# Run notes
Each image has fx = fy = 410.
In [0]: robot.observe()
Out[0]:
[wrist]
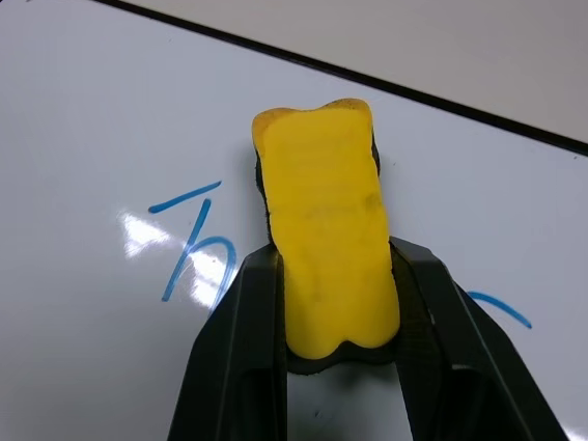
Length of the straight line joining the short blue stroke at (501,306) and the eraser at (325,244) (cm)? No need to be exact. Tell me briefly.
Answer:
approx 5 centimeters
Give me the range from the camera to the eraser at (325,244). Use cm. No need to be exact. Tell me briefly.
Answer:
It's about 9 centimeters away.
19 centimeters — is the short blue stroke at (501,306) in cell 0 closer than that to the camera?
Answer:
Yes.
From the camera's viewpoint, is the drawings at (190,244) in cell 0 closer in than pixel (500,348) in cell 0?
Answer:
No.
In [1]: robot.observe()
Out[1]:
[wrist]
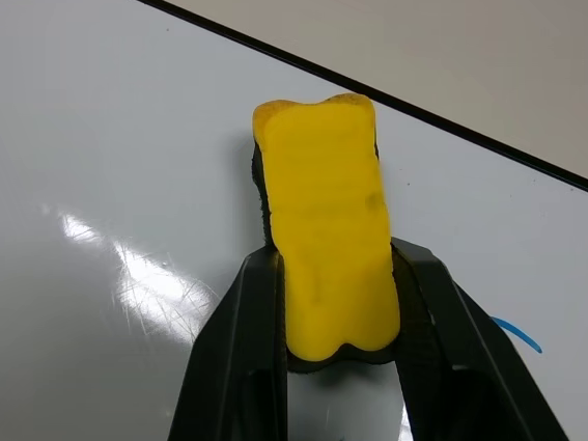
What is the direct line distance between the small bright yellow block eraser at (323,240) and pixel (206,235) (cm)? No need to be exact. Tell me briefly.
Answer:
4 centimeters
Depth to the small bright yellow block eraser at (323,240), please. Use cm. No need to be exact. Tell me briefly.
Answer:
Close to 9 centimeters.
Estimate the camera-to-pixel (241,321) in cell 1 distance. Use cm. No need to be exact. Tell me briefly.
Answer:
About 7 centimeters from the camera.
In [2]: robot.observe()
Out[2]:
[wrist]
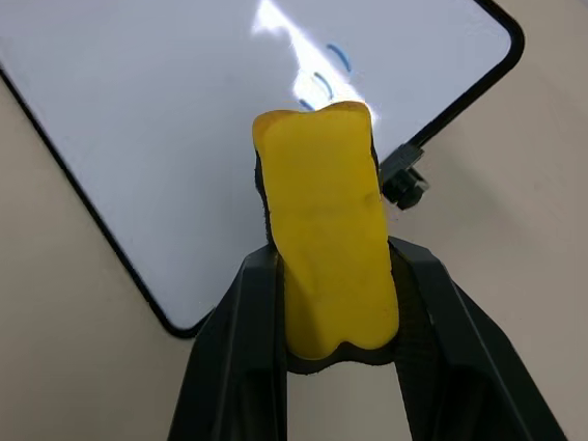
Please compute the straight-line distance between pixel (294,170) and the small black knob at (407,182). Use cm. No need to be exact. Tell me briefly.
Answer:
Looks like 9 centimeters.
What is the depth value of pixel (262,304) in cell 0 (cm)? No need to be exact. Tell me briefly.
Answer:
7 centimeters, roughly.
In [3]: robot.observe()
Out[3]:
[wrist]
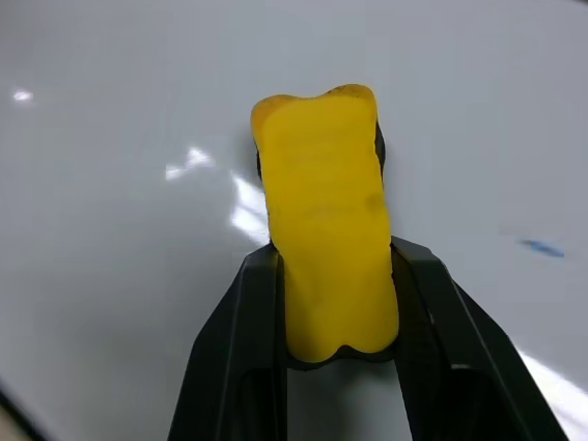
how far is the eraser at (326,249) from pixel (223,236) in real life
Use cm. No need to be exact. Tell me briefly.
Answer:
My estimate is 4 centimeters.
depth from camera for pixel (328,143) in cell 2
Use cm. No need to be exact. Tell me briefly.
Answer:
9 centimeters, roughly.
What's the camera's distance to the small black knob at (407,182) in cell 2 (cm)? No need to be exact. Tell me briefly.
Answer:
It's roughly 16 centimeters from the lens.
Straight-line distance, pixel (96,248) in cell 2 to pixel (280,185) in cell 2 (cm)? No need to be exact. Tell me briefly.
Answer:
They're about 14 centimeters apart.
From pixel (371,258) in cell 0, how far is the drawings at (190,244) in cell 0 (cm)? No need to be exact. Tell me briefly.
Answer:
I get 6 centimeters.
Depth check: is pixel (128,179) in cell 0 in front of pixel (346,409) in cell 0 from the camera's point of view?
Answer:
No.
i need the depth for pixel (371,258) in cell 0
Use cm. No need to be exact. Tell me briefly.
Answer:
Depth: 9 centimeters.
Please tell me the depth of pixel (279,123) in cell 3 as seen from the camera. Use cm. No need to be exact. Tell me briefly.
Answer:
Estimated at 11 centimeters.
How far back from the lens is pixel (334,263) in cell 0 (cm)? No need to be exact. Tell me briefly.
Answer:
9 centimeters from the camera.
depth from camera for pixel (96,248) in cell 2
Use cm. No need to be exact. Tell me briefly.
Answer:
It's 19 centimeters away.
